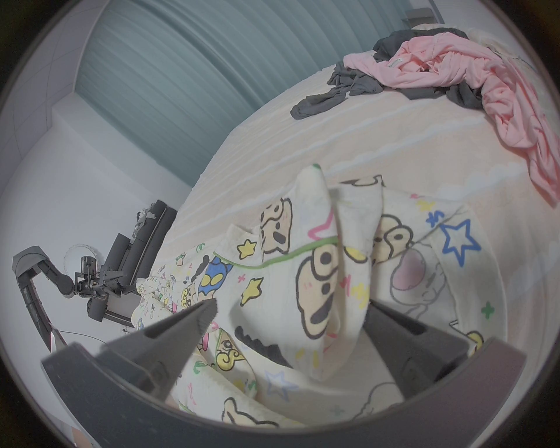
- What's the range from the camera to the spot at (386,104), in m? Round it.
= 0.16
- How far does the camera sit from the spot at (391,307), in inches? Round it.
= 3
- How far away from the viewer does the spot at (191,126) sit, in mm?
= 1366
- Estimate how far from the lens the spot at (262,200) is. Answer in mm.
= 201
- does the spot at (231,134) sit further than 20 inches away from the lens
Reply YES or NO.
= YES.
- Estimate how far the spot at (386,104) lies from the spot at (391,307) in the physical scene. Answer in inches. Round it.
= 11
